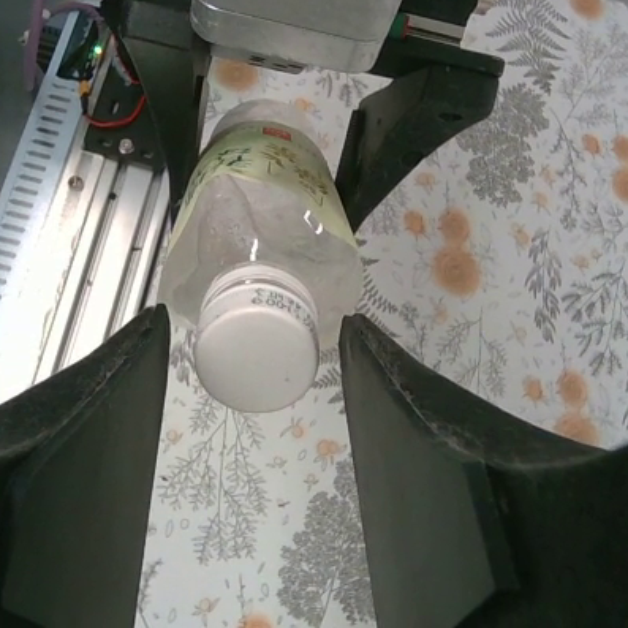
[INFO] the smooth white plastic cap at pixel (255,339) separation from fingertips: 0.7 cm
